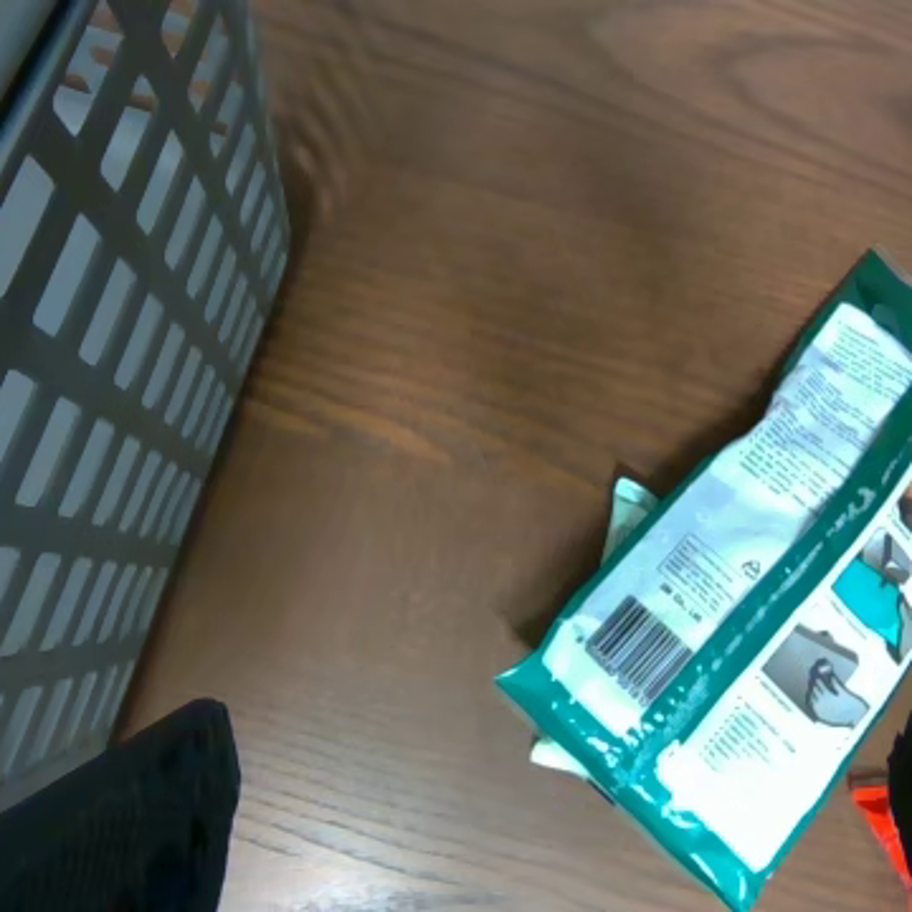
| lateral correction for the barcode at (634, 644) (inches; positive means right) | 1.2 |
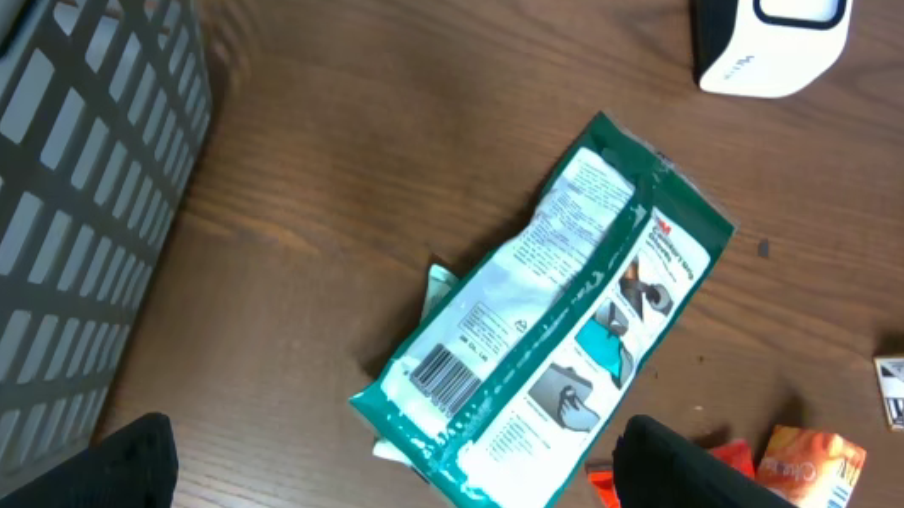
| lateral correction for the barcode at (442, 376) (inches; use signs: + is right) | 1.2 |
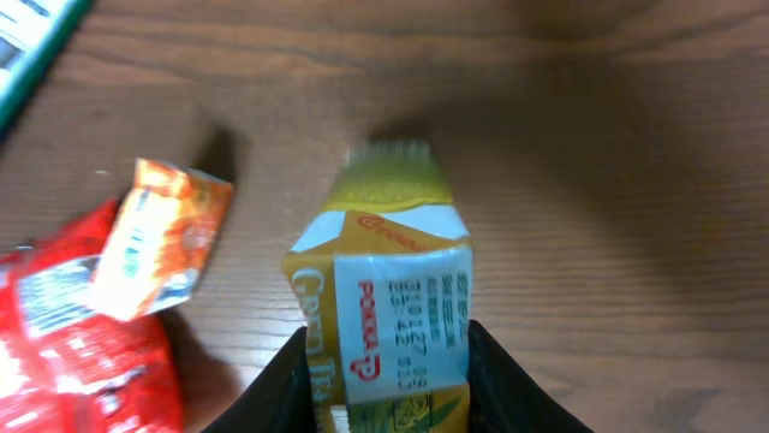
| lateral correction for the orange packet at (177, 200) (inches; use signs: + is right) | -3.7 |
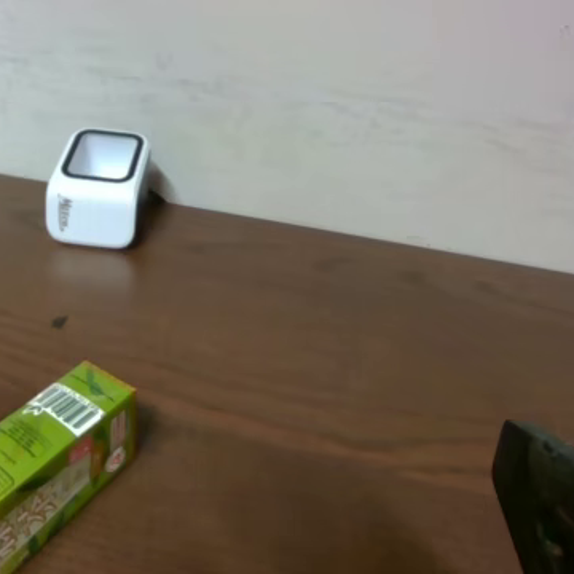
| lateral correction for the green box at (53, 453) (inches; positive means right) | -3.0 |
